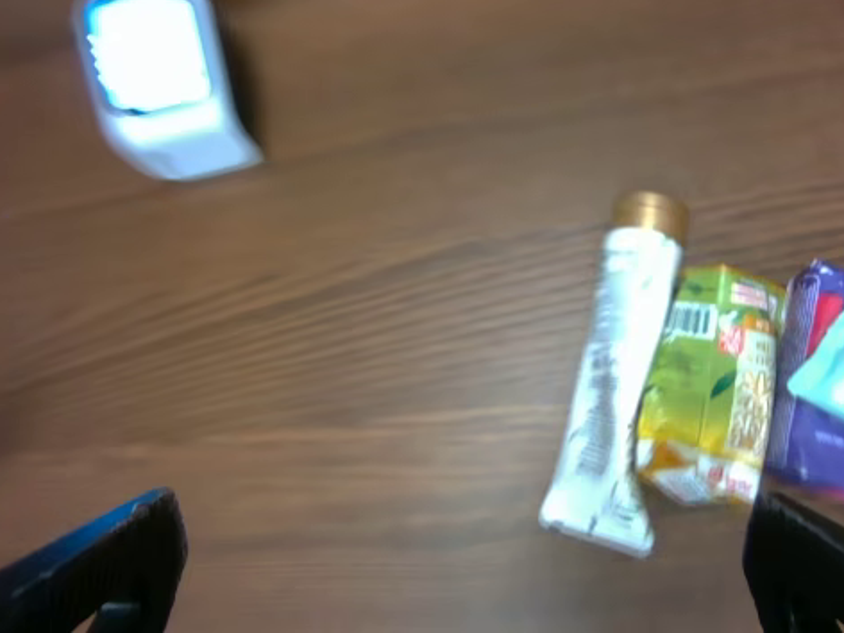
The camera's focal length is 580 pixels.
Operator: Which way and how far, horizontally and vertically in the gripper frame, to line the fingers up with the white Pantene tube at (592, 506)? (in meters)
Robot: Shift 0.075 m to the right and 0.174 m down.
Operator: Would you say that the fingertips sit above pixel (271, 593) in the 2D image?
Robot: Yes.
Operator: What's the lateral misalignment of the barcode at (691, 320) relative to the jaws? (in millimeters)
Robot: It's 133 mm to the right.
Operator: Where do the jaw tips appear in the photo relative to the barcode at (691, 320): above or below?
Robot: The jaw tips appear below the barcode at (691, 320) in the photo.
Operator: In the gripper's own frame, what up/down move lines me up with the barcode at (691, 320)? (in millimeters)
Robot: The up/down move of the end effector in its own frame that lines it up with the barcode at (691, 320) is 76 mm down.
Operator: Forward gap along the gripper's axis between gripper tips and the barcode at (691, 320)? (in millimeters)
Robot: Around 235 mm to go.
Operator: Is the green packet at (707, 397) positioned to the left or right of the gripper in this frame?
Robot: Looks like right.
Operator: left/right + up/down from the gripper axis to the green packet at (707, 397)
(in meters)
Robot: To line the gripper up with the green packet at (707, 397) in its own frame, it should move 0.139 m to the right and 0.112 m down.
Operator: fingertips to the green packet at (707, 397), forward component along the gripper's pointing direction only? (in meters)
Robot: Looks like 0.209 m.
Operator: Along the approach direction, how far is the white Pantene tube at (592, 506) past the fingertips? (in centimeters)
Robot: 18.8 cm forward.
